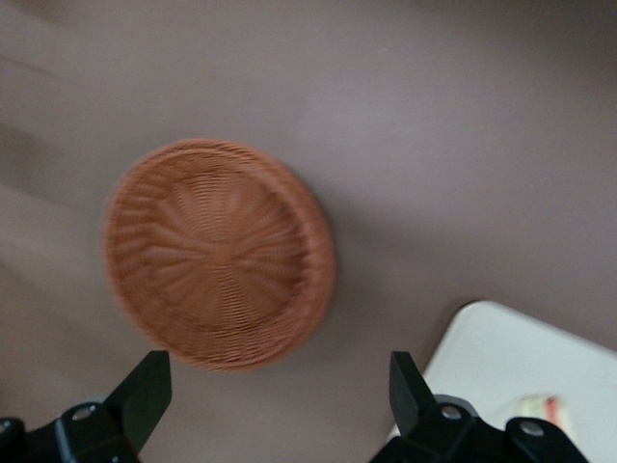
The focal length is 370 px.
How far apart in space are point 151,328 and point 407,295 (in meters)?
0.339

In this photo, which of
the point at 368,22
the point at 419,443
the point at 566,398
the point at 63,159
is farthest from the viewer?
the point at 63,159

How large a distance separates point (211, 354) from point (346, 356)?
0.181 m

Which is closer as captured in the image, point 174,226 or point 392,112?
point 392,112

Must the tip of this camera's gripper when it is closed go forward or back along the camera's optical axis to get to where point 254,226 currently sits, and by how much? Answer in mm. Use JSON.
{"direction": "forward", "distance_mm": 317}

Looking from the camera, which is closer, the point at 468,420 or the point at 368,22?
the point at 468,420

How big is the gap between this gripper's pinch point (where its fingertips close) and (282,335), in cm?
31.8

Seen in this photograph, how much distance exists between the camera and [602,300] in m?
0.449

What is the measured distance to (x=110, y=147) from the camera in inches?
19.74

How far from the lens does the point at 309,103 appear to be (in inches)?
17.80

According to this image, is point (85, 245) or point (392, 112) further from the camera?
point (85, 245)

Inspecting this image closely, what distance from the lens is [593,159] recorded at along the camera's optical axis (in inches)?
16.50

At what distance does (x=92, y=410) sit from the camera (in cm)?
10.7

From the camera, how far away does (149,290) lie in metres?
0.512

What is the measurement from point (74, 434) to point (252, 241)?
0.392m

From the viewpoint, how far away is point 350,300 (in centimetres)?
49.5

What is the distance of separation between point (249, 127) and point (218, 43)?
0.106m

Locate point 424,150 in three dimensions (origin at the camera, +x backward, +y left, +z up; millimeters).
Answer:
(-444, -135, 102)

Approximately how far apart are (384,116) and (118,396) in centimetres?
40.7

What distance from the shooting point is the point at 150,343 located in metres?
0.554

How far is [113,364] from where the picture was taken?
57.1 centimetres

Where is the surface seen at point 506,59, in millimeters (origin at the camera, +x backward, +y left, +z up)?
(-411, -216, 196)

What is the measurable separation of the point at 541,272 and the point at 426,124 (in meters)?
0.228

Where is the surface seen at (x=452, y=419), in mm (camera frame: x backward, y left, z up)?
(-101, -38, -49)

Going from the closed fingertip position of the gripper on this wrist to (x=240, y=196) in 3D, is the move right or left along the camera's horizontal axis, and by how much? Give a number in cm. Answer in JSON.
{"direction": "left", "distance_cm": 7.7}

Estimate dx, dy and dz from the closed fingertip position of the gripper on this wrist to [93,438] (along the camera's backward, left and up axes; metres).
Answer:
(0.070, 0.043, 0.001)

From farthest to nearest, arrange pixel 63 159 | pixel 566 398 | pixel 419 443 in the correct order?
pixel 63 159 > pixel 566 398 > pixel 419 443
